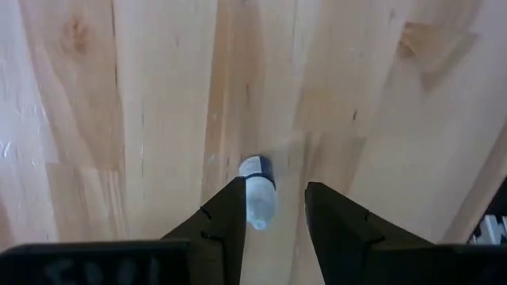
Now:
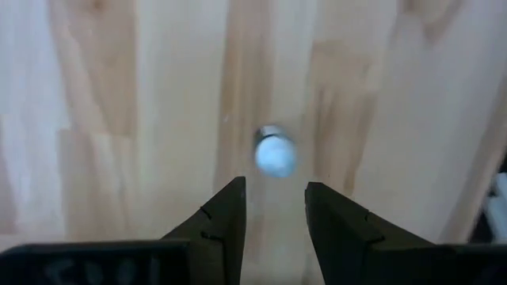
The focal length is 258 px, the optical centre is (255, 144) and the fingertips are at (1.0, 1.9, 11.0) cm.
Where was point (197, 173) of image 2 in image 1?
[185, 202]
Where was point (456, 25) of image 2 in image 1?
[456, 75]
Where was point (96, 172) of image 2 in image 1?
[86, 202]
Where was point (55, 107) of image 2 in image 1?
[42, 142]
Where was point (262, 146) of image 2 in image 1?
[248, 181]
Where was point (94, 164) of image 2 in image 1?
[84, 194]
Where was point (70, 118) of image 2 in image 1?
[57, 152]
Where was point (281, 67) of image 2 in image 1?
[268, 110]
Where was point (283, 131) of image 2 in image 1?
[270, 166]
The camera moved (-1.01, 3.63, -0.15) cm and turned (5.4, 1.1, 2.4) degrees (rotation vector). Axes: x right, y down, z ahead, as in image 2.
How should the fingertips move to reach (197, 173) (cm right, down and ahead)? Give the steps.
Match in image 1: (185, 202)
Lens distortion: small
Corrected for the turn = (185, 202) rotated by (-5.4, -1.1, -2.4) degrees = (181, 232)
Disparity in y = 232 - 173 = 59 px
Pixels from centre = 232 - 144 = 88 px
Depth = (focal length * move down - pixels from centre * move ahead) / disparity = (258 * 3.63 - 88 * (-0.15)) / 59 = (936.54 - (-13.2)) / 59 = 949.74 / 59 = 16.1 cm
Right of the camera = (x - centre x) * depth / focal length = (197 - 255) * 16.1 / 258 = -3.6 cm
Down from the camera = (y - centre y) * depth / focal length = (173 - 144) * 16.1 / 258 = 1.8 cm
From the fingertips = (right, down, depth) - fingertips = (-3.6, 1.8, 16.1) - (1.0, 1.9, 11.0) = (-4.6, -0.1, 5.1) cm
Would the fingertips close on that exact spot? no
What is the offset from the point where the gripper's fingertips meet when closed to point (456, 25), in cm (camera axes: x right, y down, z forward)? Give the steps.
Match in image 1: (456, 75)
Lens distortion: small
Corrected for the turn = (456, 75) rotated by (-5.4, -1.1, -2.4) degrees = (442, 93)
Disparity in y = 93 - 25 = 68 px
Pixels from centre = 93 - 144 = -51 px
Depth = (focal length * move down - pixels from centre * move ahead) / disparity = (258 * 3.63 - (-51) * (-0.15)) / 68 = (936.54 - 7.65) / 68 = 928.89 / 68 = 13.7 cm
Right of the camera ≈ 10.9 cm
Down from the camera ≈ -6.4 cm
From the fingertips = (right, down, depth) - fingertips = (10.9, -6.4, 13.7) - (1.0, 1.9, 11.0) = (9.9, -8.3, 2.7) cm
Would the fingertips close on that exact spot? no
